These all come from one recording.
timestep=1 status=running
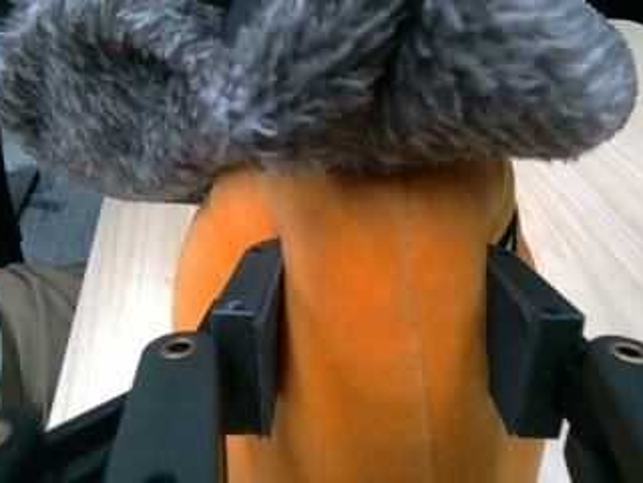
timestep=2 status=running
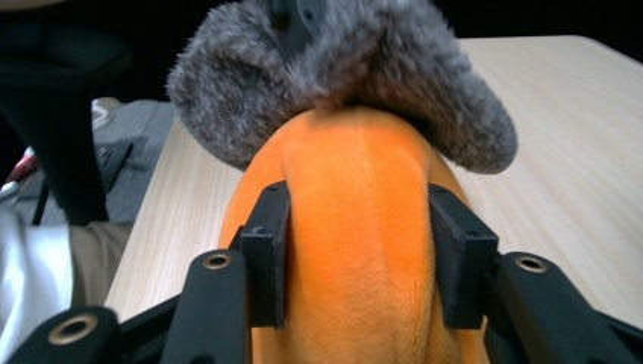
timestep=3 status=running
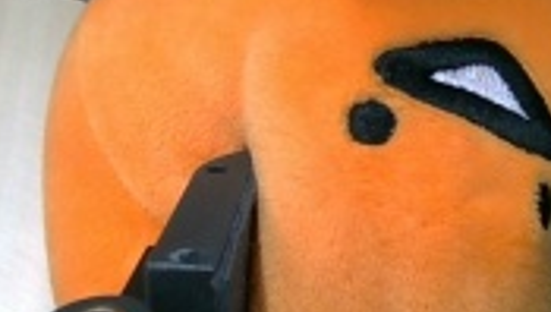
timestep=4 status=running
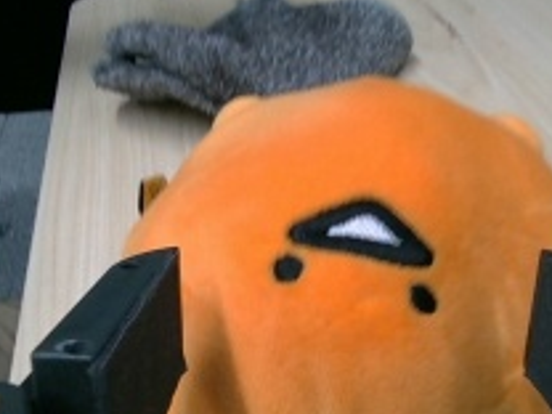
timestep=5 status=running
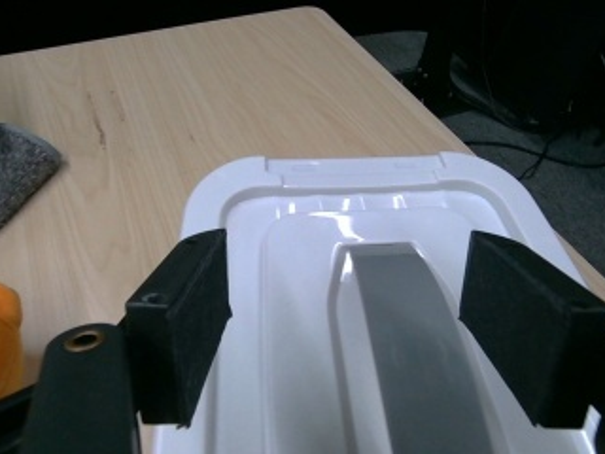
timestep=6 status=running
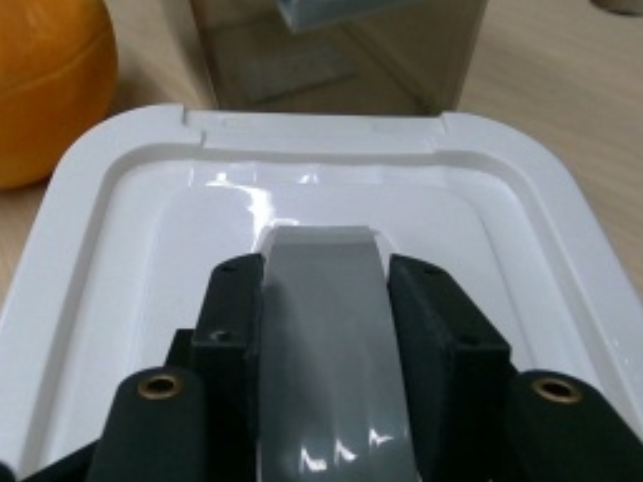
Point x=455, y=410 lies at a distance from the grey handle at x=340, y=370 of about 1.9 centimeters.
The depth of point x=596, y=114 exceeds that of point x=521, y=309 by 15.9 centimeters.
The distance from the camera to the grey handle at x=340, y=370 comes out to 8.5 centimeters.
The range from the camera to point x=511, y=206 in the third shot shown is 8.3 centimeters.
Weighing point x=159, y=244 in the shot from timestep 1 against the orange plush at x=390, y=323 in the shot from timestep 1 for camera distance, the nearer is the orange plush at x=390, y=323 in the shot from timestep 1.
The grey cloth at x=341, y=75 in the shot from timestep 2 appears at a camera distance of 9.3 centimeters.
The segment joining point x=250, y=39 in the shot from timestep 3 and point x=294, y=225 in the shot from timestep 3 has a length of 2.6 centimeters.
